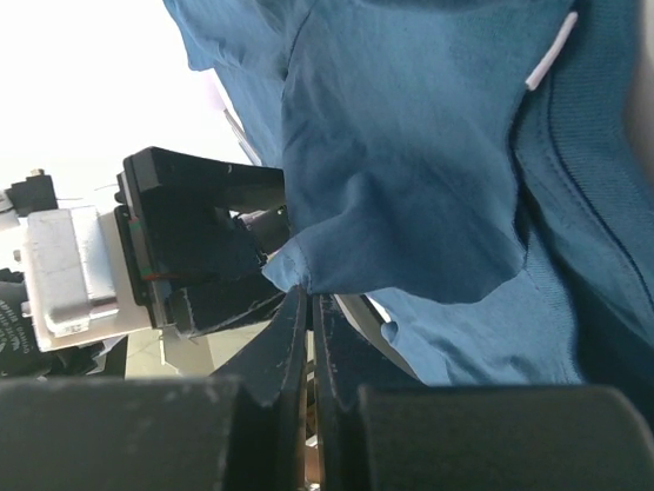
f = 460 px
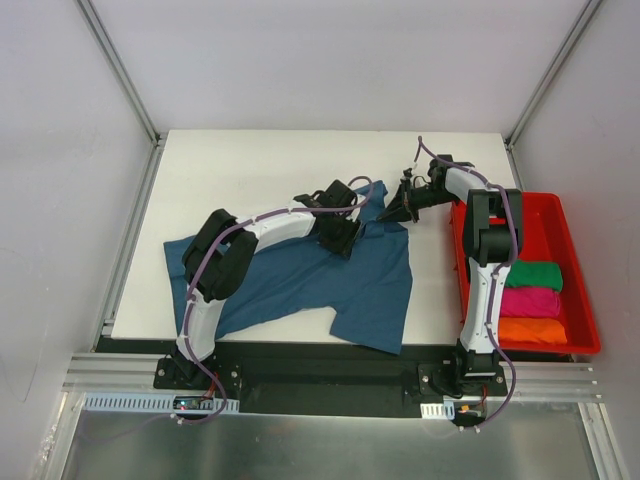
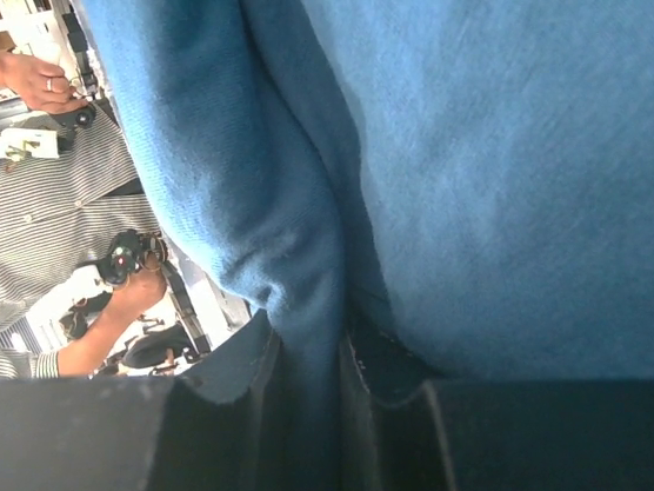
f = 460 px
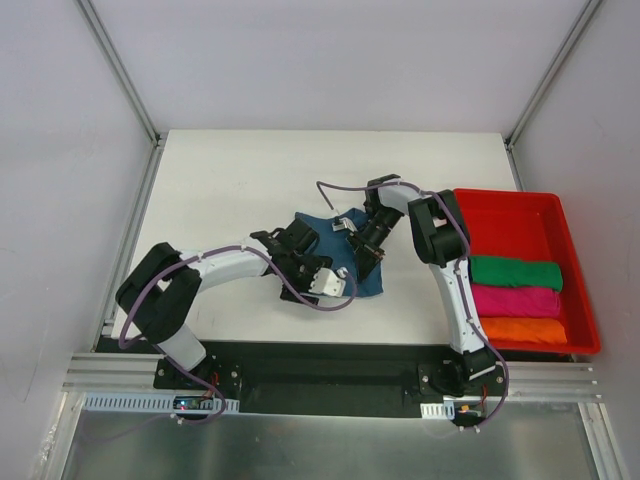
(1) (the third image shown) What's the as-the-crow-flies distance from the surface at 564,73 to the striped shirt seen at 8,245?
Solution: around 45.5 inches
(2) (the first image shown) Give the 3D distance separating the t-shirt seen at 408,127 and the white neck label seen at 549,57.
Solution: around 2.7 inches
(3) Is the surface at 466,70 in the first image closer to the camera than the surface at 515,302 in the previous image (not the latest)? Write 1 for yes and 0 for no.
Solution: 0
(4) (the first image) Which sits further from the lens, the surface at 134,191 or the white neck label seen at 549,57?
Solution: the surface at 134,191
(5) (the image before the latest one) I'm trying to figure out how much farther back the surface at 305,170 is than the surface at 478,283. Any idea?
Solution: around 0.9 inches
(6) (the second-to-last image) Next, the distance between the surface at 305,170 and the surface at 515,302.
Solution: around 2.1 inches
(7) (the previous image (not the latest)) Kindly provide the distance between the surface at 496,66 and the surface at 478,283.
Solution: around 1.5 inches
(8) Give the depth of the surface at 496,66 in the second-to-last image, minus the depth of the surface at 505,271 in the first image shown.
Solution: -3.4 inches
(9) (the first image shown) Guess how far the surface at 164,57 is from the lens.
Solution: around 29.8 inches
